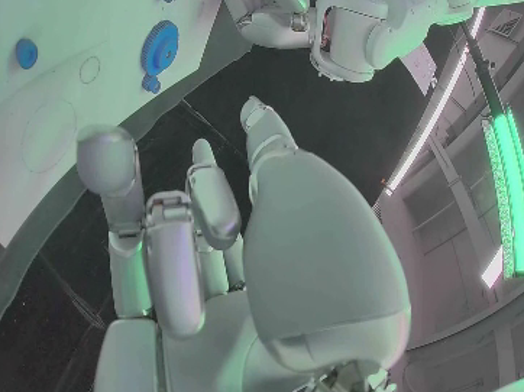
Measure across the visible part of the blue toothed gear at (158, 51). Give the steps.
Real size ≈ 5.9 cm
Endpoints: (147, 74), (172, 24)
Size in pixels = √((172 − 147)² + (74 − 24)²) = 56 px
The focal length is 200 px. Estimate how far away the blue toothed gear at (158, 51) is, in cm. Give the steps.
Distance from the camera = focal length × real size / size in pixels = 200 × 5.9 / 56 = 21.1 cm
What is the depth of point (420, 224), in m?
2.09
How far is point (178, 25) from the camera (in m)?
0.23
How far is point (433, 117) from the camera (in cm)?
175.3
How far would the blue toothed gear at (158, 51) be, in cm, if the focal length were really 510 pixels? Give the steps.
Distance from the camera = focal length × real size / size in pixels = 510 × 5.9 / 56 = 53.7 cm
